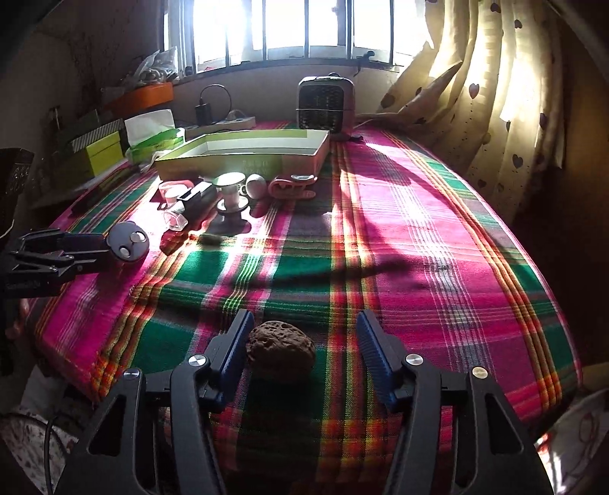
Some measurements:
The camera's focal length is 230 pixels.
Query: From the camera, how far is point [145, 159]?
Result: 383 millimetres.
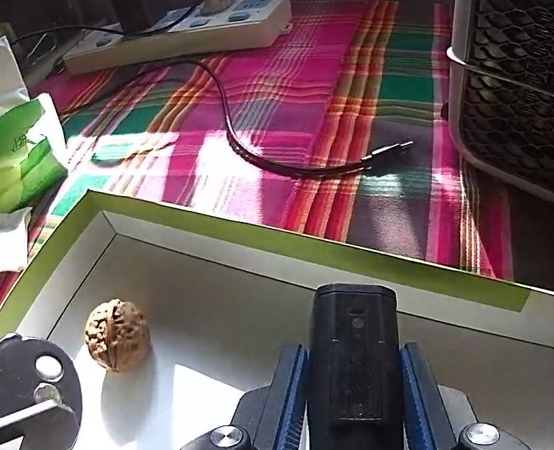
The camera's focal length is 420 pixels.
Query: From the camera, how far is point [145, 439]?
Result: 145 millimetres.
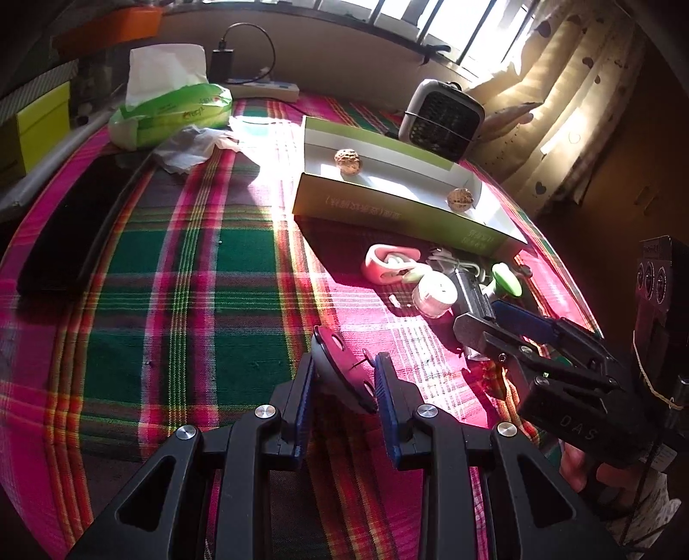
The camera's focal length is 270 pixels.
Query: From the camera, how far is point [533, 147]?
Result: 594 millimetres.
